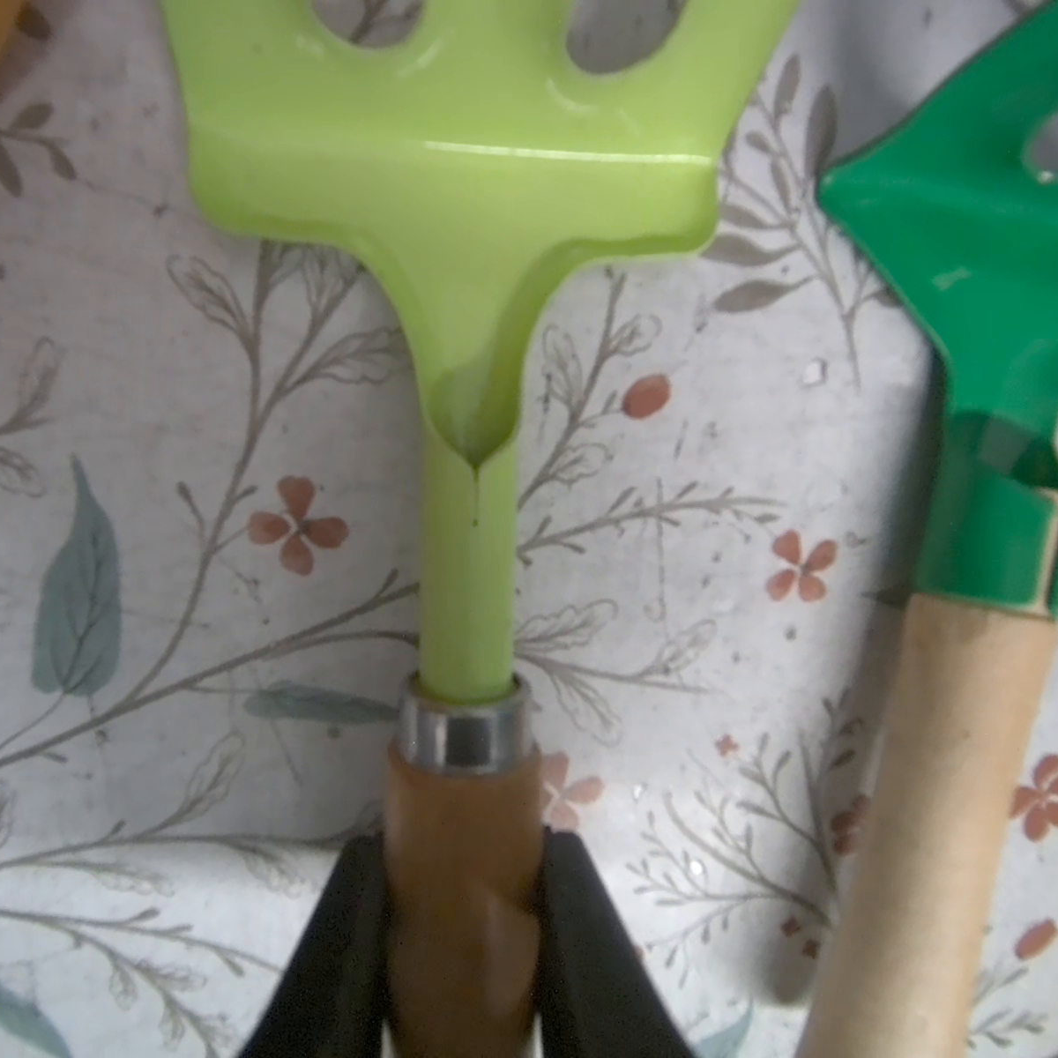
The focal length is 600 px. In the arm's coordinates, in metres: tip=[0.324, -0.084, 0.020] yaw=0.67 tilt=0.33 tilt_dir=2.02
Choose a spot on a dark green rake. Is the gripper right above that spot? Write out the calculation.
Dark green rake: at (1002, 257)
Spot straight below the gripper: (453, 864)
Offset right in the picture ≈ 0.081 m
Offset up in the picture ≈ 0.088 m
Picture right, in the arm's axes = (cos(yaw), sin(yaw)) = (cos(0.67), sin(0.67)) = (0.784, 0.621)
Picture up, in the arm's axes = (-sin(yaw), cos(yaw)) = (-0.621, 0.784)
Move = offset right · picture right + offset up · picture up = 0.081 · (0.784, 0.621) + 0.088 · (-0.621, 0.784) = (0.009, 0.119) m
New position = tip + move = (0.324, -0.084) + (0.009, 0.119) = (0.333, 0.035) m
Length of the move = √(0.009² + 0.119²) = 0.119 m
Lined up (within 0.02 m)? 0.119 ≥ 0.02, so no
